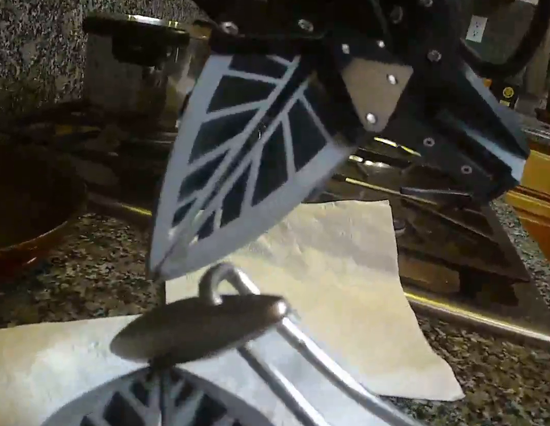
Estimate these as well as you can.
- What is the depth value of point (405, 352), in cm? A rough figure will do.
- Approximately 30 cm.
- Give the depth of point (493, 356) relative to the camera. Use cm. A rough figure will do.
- Its depth is about 33 cm.
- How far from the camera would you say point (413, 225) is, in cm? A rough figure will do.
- Roughly 46 cm.
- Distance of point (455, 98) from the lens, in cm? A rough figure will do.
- The depth is 17 cm.
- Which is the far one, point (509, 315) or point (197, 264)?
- Point (509, 315) lies farther out.
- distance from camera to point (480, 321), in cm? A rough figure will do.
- It's 36 cm away.
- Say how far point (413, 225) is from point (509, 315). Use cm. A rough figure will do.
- My estimate is 12 cm.
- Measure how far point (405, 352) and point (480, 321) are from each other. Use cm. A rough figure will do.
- That's roughly 9 cm.
